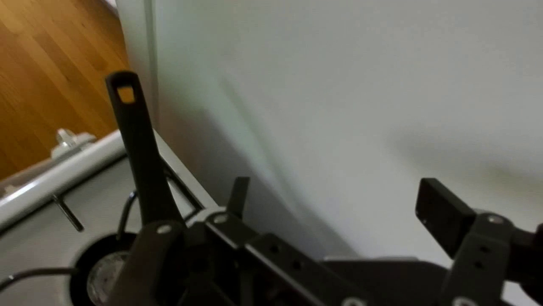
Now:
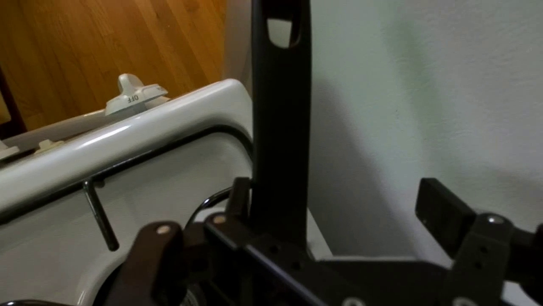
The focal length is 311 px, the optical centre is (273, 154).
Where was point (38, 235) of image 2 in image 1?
[23, 240]
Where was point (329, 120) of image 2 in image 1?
[214, 135]
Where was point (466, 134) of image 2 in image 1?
[265, 124]
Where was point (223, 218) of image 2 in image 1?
on the gripper
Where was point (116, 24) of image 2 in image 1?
[25, 92]
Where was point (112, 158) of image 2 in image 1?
[66, 182]
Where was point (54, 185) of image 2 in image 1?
[29, 205]
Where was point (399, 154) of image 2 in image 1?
[250, 144]
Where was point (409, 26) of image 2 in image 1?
[226, 76]
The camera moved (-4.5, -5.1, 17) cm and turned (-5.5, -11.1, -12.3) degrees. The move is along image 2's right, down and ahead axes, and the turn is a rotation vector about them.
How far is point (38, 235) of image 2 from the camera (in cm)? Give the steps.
Match in image 1: (23, 240)
Lens distortion: small
With the camera's turn undone = (23, 240) rotated by (5.5, 11.1, 12.3) degrees = (104, 159)
Parallax in y = 159 - 235 = -76 px
Pixels from centre = 159 - 154 = 5 px
Depth = (focal length · move down - pixels from centre · move ahead) / parallax = (311 · (-5.1) - 5 · 17) / (-76) = (-1586.1 - 85) / (-76) = -1671.1 / (-76) = 22.0 cm
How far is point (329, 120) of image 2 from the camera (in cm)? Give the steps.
Match in image 1: (214, 135)
Lens distortion: small
With the camera's turn undone = (214, 135) rotated by (5.5, 11.1, 12.3) degrees = (283, 100)
Parallax in x = 283 - 329 = -46 px
Pixels from centre = 283 - 273 = 10 px
Depth = (focal length · move right - pixels from centre · move ahead) / parallax = (311 · (-4.5) - 10 · 17) / (-46) = (-1399.5 - 170) / (-46) = -1569.5 / (-46) = 34.1 cm
